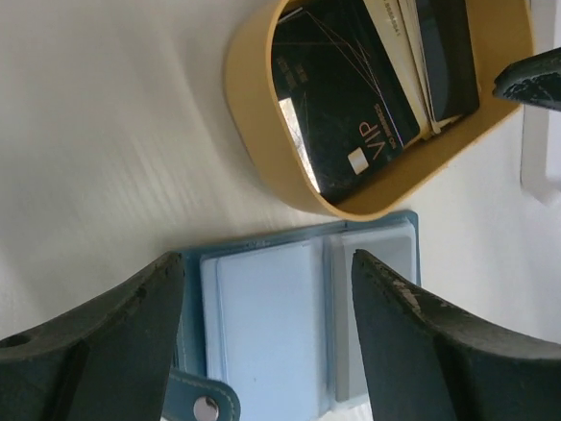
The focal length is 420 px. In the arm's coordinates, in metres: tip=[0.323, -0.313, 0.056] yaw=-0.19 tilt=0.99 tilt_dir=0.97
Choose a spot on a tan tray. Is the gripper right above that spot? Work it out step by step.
Tan tray: at (498, 12)
Where the gripper would land: (219, 249)
Offset right in the image ≈ 0.171 m
Offset up in the image ≈ 0.135 m
Image right, in the arm's axes = (cos(yaw), sin(yaw)) = (cos(-0.19), sin(-0.19)) = (0.982, -0.189)
Image up, in the arm's axes = (-sin(yaw), cos(yaw)) = (0.189, 0.982)
Move = offset right × image right + offset up × image up = 0.171 × (0.982, -0.189) + 0.135 × (0.189, 0.982) = (0.193, 0.100) m
Target = tip + move = (0.323, -0.313) + (0.193, 0.100) = (0.516, -0.213) m
Distance to move = √(0.193² + 0.100²) = 0.217 m
Lined up (within 0.02 m)? 0.217 ≥ 0.02, so no
